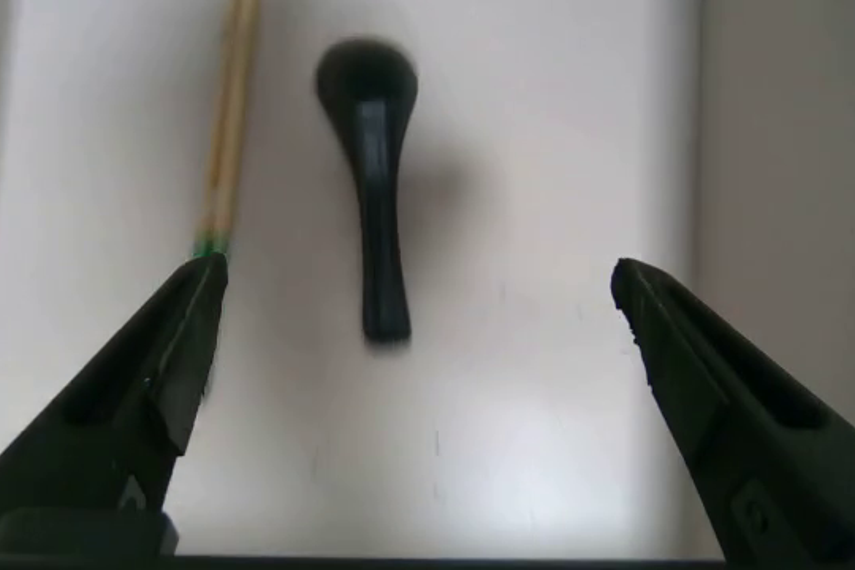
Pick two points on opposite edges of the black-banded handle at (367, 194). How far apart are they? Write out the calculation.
Real size ≈ 13.9 cm
Endpoints: (367, 40), (367, 336)
Size in the image = 336 − 40 = 296 px
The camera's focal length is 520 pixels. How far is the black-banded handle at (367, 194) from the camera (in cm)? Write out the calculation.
Distance = focal length × real size / size in the image = 520 × 13.9 / 296 = 24.4 cm
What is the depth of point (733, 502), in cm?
8.5
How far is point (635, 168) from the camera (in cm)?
25.0
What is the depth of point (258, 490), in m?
0.232
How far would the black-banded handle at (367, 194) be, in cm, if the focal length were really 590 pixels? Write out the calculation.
Distance = focal length × real size / size in the image = 590 × 13.9 / 296 = 27.7 cm
